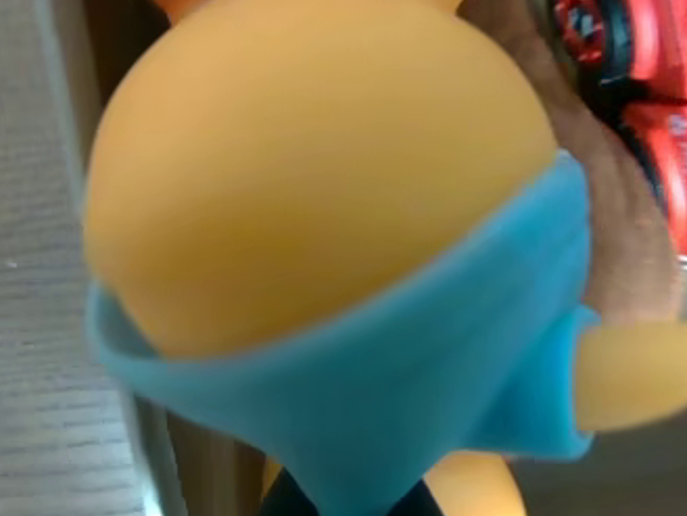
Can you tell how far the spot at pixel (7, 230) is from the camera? About 18.5 cm.
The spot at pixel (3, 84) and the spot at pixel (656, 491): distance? About 23.2 cm.
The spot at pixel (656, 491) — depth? About 22.3 cm.
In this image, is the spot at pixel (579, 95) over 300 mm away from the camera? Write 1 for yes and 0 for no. 0
